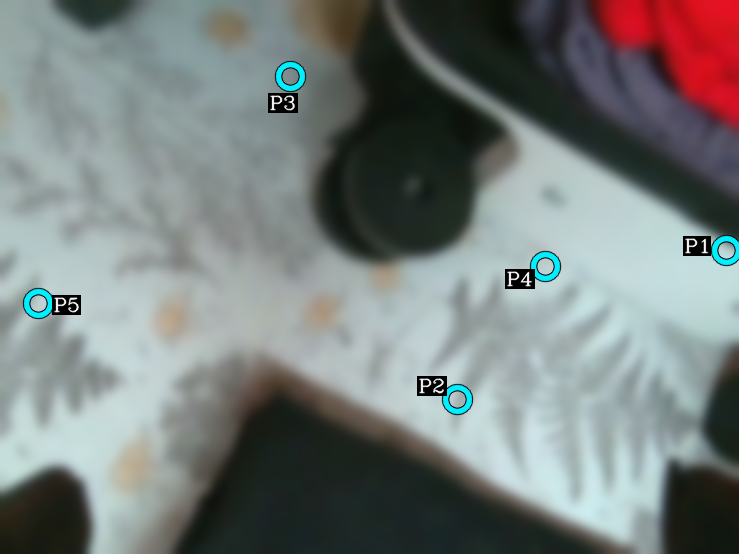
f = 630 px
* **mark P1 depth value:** 23.3 centimetres
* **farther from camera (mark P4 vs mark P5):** mark P4
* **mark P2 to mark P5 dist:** 18.0 centimetres
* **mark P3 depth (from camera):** 29.1 centimetres
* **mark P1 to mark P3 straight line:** 19.6 centimetres
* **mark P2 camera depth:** 28.9 centimetres
